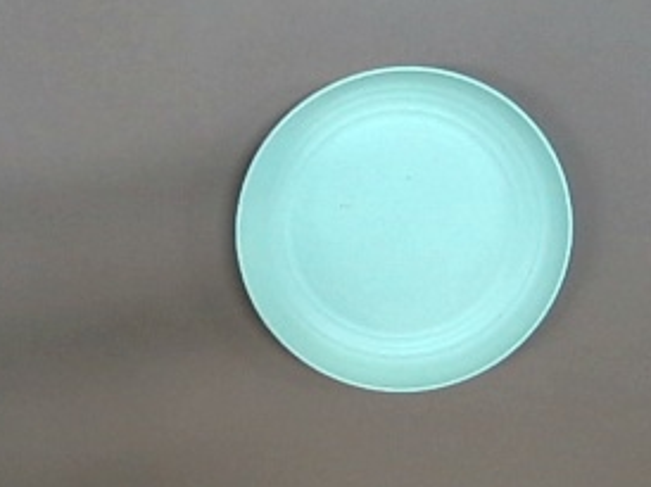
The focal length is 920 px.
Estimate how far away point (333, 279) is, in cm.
64.5
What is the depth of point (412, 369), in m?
0.652
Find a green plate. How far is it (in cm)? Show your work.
Position in the image: (407, 229)
Opposite edges: (236, 230), (573, 230)
Span in pixels = 573 - 236 = 337 px
Real span ≈ 23.0 cm
Depth = focal length * real span / span in pixels = 920 * 23.0 / 337 = 62.8 cm
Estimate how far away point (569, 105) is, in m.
0.620
